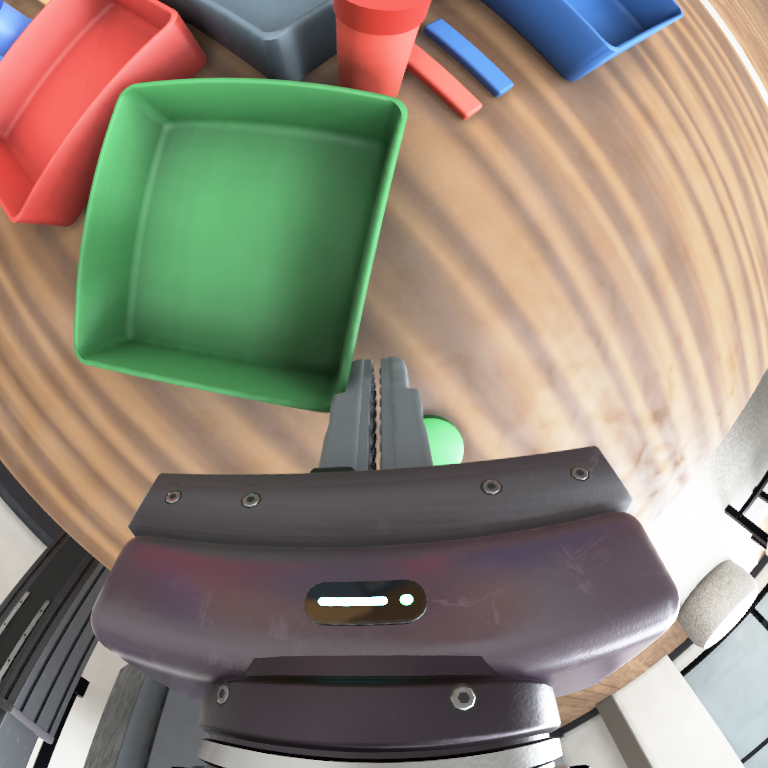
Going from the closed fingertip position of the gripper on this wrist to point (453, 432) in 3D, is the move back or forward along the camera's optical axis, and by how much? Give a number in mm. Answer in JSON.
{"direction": "forward", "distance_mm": 33}

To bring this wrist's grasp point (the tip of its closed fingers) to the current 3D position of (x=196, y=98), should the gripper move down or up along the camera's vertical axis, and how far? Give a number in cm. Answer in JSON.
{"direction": "up", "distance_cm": 12.5}

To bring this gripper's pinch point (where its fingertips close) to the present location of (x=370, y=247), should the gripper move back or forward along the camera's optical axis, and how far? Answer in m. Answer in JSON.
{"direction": "back", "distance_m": 0.039}

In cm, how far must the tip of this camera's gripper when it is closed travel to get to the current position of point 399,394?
3.7

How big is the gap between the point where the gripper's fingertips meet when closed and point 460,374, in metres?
0.055

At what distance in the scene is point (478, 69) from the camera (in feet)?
0.454

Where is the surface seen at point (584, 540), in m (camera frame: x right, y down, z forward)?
(0.036, 0.028, 0.053)

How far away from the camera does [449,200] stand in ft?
0.550

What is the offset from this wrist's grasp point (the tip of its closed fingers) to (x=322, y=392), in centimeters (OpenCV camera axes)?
(-2.4, 0.7, -0.7)

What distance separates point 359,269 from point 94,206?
13.1cm

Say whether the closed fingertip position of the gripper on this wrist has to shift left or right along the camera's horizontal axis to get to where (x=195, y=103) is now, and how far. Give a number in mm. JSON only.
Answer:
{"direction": "left", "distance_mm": 85}

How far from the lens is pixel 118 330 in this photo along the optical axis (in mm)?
155

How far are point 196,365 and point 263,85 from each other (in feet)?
0.414

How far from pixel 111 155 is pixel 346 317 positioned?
14.2 cm

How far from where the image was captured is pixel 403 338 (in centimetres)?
18.7

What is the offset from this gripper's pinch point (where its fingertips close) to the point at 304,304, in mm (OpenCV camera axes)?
(-37, -36, 9)

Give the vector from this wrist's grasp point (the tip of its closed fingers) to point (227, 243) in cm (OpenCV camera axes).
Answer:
(-7.6, -6.7, -0.4)

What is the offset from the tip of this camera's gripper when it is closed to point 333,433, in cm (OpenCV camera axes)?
(-1.3, 1.8, -5.3)

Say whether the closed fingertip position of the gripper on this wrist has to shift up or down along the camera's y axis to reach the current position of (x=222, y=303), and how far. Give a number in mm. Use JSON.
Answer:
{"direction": "up", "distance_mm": 38}

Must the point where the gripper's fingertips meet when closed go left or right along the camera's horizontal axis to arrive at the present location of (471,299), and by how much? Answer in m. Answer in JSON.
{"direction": "right", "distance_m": 0.049}
